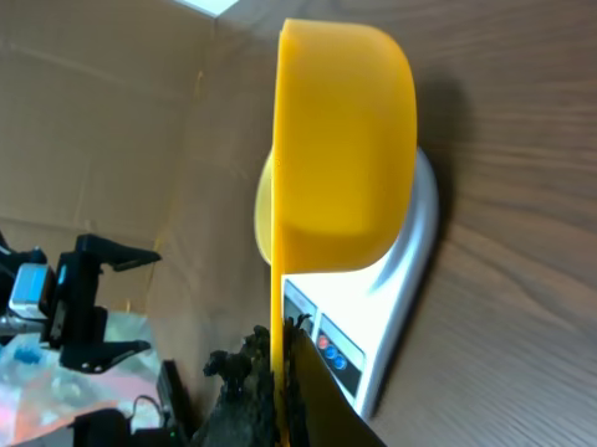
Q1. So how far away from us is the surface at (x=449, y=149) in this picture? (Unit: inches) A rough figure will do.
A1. 12 inches or so.

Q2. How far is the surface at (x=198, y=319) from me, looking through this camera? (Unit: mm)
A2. The depth is 681 millimetres.

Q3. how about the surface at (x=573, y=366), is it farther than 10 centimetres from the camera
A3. yep

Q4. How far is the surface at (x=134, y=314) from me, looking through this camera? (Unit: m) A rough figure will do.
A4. About 1.10 metres.

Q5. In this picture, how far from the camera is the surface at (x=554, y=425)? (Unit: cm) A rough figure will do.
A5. The camera is 21 centimetres from the surface at (x=554, y=425).

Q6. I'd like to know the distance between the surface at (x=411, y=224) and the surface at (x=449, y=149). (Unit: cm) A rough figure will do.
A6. Straight line: 6 centimetres.

